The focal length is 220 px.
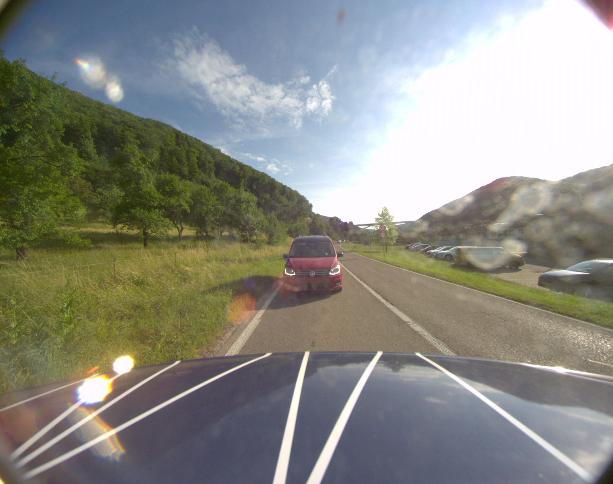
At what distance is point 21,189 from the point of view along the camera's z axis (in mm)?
8499

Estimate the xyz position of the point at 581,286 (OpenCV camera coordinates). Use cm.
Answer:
(1244, 190, 978)

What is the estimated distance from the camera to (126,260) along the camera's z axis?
1347 cm

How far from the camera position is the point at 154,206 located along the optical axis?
17924 millimetres

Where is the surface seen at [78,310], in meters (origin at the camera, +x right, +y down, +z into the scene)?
(-4.94, 1.41, 4.63)

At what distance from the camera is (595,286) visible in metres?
9.42

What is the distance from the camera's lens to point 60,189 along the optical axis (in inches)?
474

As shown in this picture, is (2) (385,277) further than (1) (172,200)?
No

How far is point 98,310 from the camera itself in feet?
14.3

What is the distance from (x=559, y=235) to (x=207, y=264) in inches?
1556

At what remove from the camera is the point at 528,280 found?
14149mm

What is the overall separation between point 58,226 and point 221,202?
54.8 ft

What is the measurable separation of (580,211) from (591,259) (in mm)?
6006

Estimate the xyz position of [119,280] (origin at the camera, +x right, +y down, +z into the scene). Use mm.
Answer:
(-6585, 1261, 7546)

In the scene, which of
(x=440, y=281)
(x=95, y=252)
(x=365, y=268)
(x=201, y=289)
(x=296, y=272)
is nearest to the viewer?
(x=296, y=272)

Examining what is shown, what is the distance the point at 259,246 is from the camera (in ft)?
82.9

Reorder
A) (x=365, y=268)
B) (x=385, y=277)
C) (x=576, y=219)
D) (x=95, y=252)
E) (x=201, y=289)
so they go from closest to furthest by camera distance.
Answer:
(x=201, y=289) → (x=385, y=277) → (x=365, y=268) → (x=95, y=252) → (x=576, y=219)

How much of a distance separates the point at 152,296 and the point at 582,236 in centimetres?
3335

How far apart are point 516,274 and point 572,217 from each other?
16819mm

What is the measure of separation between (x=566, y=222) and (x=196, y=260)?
126 ft

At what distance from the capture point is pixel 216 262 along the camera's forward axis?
48.5 feet
